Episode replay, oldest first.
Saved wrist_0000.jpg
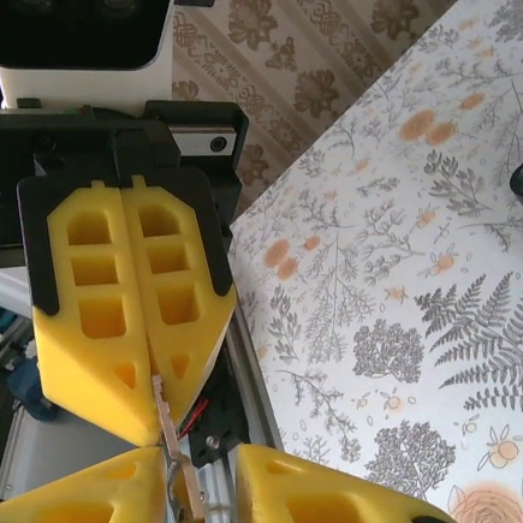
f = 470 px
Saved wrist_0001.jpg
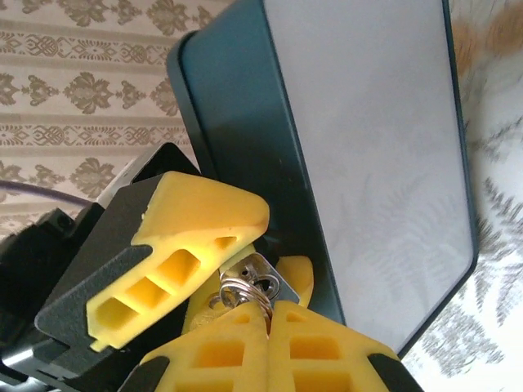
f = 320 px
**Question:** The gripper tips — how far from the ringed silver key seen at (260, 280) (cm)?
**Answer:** 1.1 cm

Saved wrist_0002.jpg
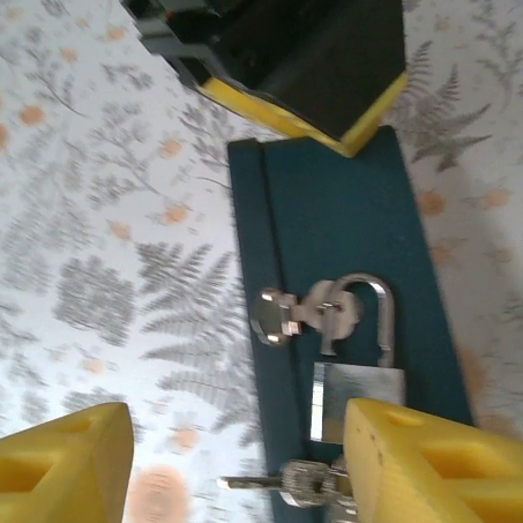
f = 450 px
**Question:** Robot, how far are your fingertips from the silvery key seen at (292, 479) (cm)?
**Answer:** 7.3 cm

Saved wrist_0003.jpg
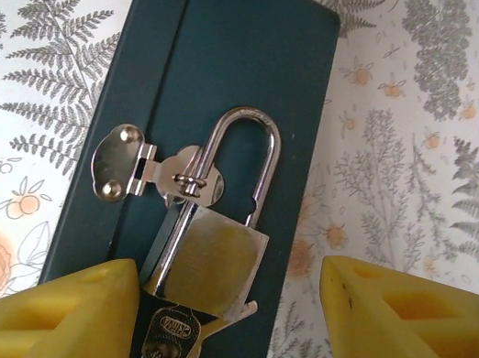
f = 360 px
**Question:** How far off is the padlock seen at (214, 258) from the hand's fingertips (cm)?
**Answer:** 1.5 cm

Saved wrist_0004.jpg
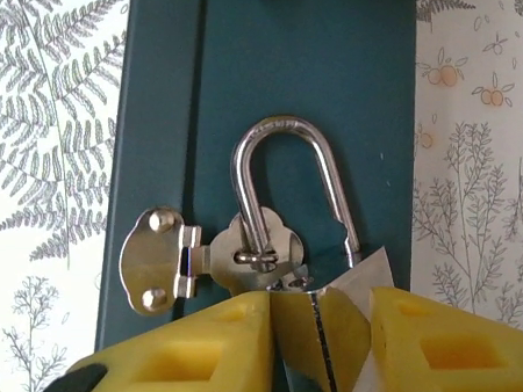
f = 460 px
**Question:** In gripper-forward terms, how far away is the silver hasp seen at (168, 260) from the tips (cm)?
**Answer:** 0.8 cm

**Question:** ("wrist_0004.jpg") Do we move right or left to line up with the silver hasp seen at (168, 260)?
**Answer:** left

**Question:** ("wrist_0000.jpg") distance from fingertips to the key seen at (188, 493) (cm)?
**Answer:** 0.7 cm

